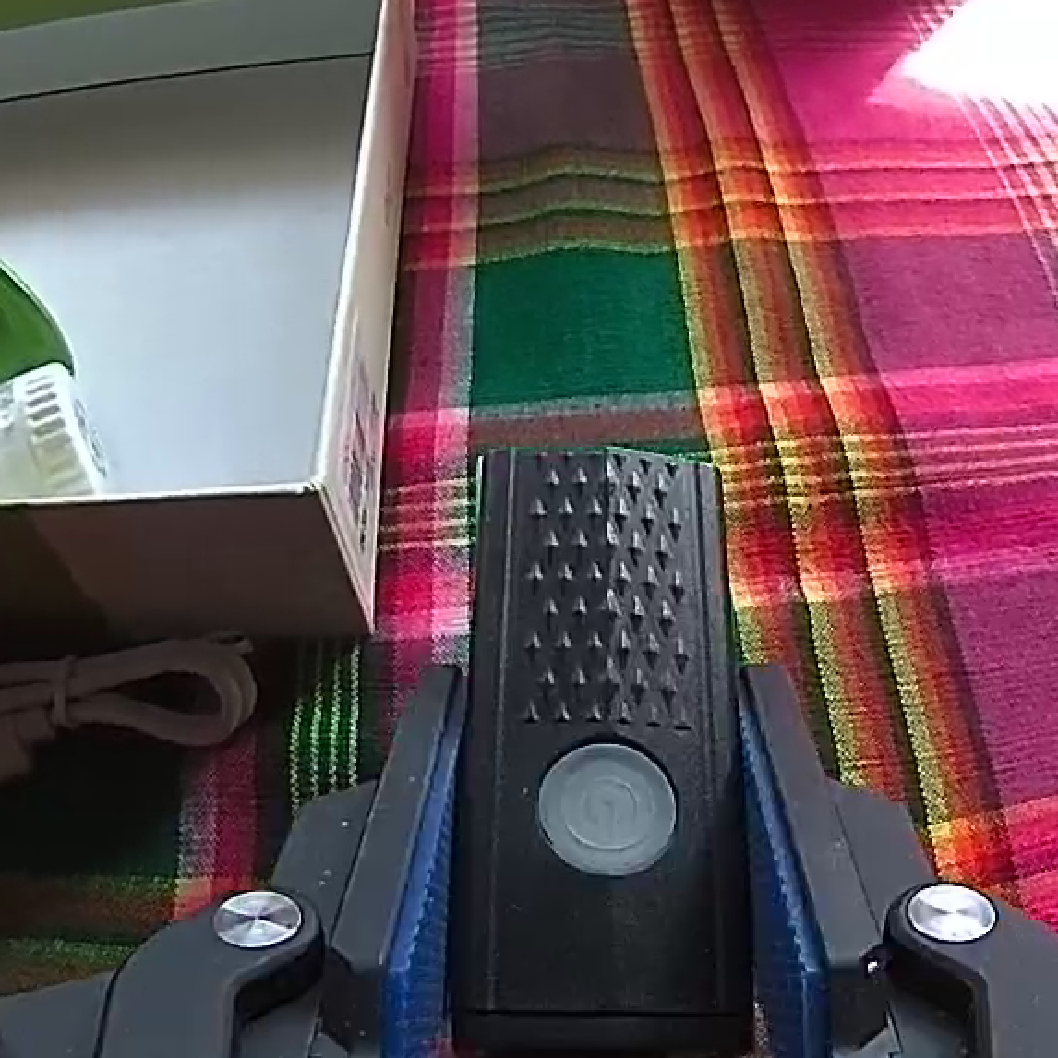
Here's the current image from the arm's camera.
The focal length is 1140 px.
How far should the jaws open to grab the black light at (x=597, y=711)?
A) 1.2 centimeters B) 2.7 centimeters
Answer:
B) 2.7 centimeters
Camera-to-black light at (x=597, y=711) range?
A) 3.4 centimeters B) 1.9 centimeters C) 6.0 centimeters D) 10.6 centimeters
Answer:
D) 10.6 centimeters
